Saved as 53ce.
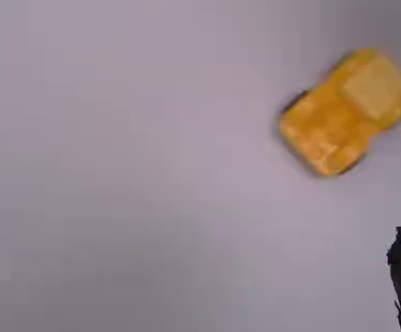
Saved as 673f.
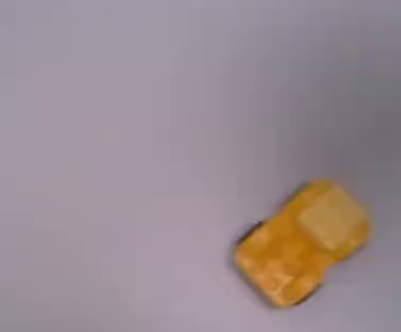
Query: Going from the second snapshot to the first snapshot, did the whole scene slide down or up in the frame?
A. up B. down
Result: A. up
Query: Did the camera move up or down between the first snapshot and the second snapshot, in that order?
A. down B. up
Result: B. up
